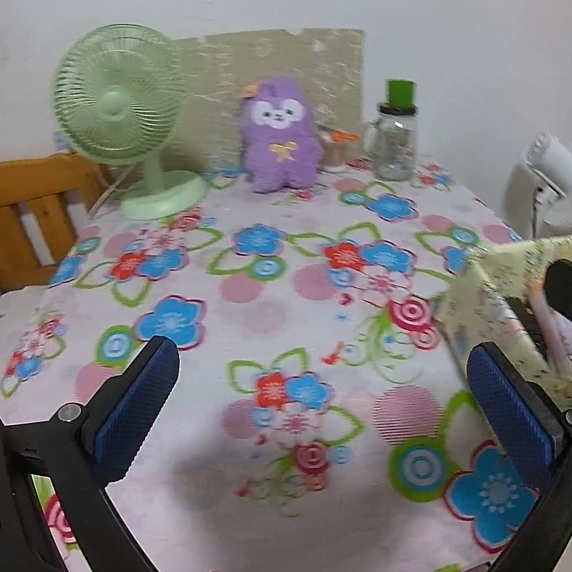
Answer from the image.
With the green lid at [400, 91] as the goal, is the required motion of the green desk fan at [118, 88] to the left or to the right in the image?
Right.
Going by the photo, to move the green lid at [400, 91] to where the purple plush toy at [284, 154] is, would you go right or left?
Left.
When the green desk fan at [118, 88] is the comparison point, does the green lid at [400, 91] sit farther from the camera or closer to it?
Farther.
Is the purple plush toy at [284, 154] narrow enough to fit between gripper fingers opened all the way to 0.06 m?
No.
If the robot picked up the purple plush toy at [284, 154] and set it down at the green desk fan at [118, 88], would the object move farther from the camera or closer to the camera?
Closer.
